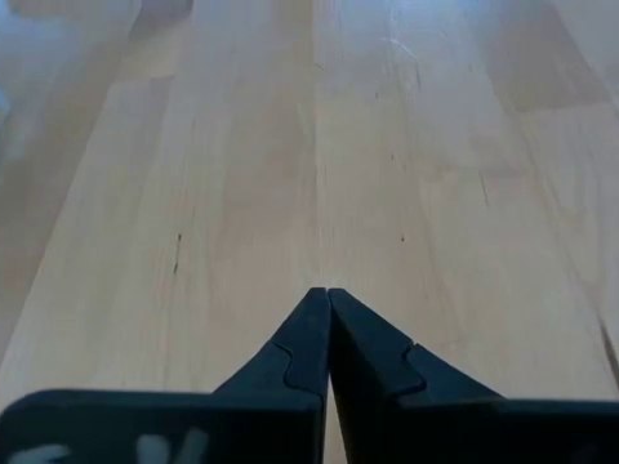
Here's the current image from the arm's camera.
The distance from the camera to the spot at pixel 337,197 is 0.196 m.
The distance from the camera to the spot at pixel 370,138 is 0.214 m.
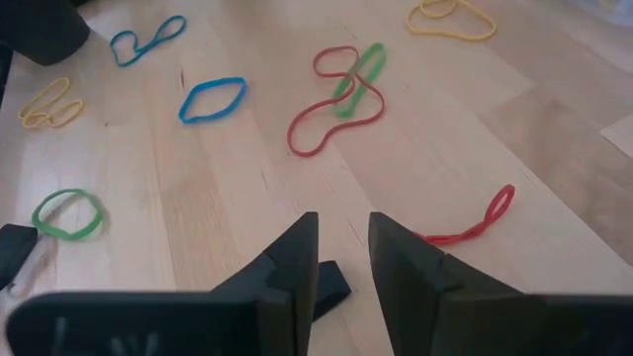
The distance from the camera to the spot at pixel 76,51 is 0.421 m.
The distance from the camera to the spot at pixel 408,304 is 0.074 m.
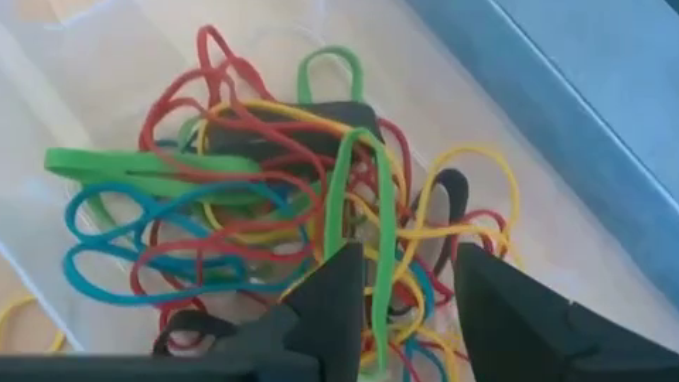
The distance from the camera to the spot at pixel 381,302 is 0.151 m.
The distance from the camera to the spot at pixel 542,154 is 0.208 m.
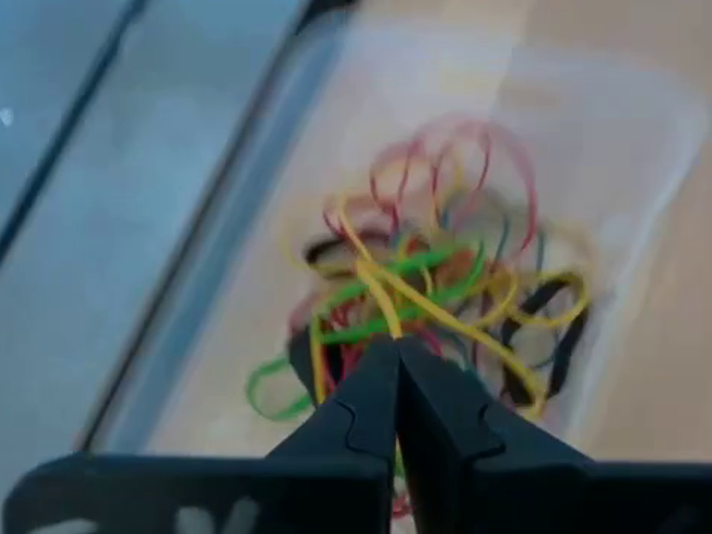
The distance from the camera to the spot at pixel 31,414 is 0.259 m.
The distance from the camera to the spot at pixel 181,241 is 0.265 m.
